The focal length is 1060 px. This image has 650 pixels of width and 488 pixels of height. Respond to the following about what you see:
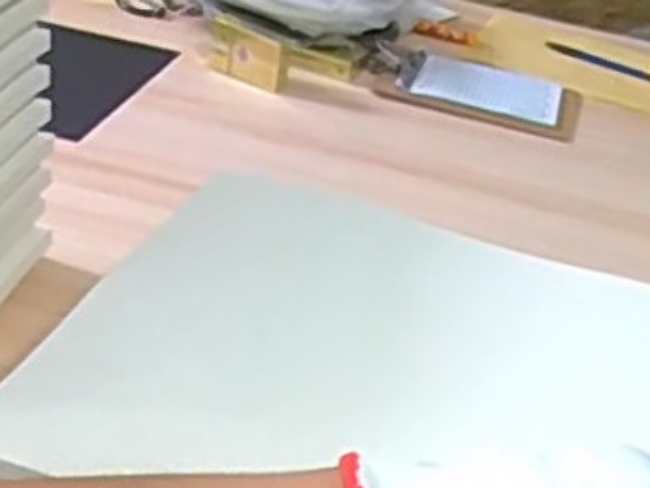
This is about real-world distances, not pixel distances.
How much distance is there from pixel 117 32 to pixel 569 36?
1.788 feet

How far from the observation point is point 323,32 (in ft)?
3.79

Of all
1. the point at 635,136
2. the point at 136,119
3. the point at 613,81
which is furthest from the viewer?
the point at 613,81

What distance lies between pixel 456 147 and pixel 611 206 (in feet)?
0.53

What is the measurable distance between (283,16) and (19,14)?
21.07 inches

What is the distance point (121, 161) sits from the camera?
0.95 metres

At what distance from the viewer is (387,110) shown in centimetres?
110.5

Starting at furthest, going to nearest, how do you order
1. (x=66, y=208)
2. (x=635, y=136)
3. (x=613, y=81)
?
(x=613, y=81) > (x=635, y=136) > (x=66, y=208)

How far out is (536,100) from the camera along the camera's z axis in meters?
1.14

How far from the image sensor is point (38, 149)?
73.6 centimetres

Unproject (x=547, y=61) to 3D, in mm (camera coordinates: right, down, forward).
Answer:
(265, -218, 1273)

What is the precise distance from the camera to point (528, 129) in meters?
1.10

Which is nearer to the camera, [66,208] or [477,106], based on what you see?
[66,208]

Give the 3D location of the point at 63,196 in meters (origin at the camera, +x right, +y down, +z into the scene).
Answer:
(-0.205, -0.037, 0.823)

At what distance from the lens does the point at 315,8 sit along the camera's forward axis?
1.17 meters

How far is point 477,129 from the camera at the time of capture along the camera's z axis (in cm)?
108.7

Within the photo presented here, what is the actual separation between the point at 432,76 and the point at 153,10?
35.0 cm

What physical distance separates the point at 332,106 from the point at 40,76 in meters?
0.44

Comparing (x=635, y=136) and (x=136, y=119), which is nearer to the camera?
(x=136, y=119)

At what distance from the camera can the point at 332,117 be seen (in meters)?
1.09

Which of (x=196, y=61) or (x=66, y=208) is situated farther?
(x=196, y=61)

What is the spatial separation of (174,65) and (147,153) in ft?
0.59

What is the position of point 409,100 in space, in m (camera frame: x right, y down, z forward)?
(0.089, -0.150, 1.113)
